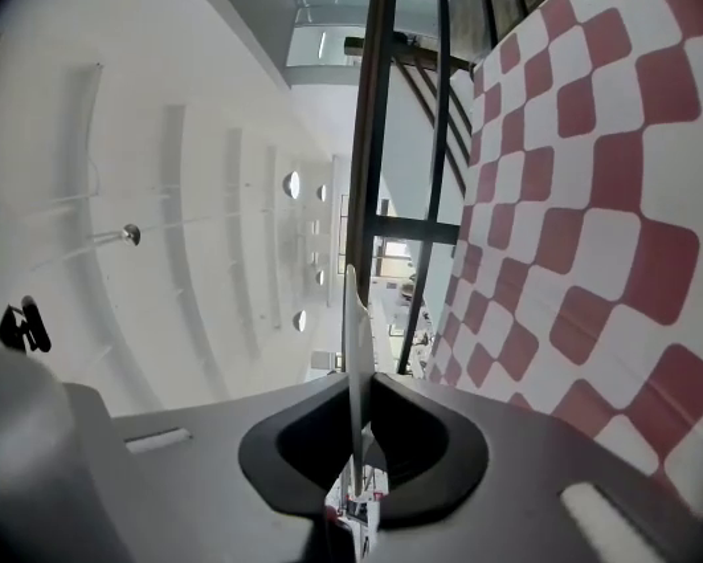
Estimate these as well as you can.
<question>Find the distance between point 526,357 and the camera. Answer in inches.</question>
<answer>8.9 in</answer>
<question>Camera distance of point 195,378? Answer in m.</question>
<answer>2.805 m</answer>
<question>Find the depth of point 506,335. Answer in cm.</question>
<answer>27.4 cm</answer>
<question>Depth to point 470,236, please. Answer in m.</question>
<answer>0.399 m</answer>
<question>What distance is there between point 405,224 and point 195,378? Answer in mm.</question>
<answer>4036 mm</answer>
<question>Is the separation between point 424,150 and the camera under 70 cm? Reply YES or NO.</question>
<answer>NO</answer>
